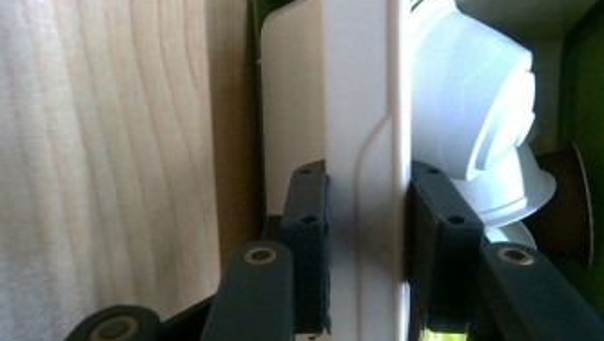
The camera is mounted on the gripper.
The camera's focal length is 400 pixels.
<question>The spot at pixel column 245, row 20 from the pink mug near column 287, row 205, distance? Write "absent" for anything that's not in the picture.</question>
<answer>absent</answer>
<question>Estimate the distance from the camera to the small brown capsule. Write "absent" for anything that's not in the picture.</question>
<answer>13.6 cm</answer>
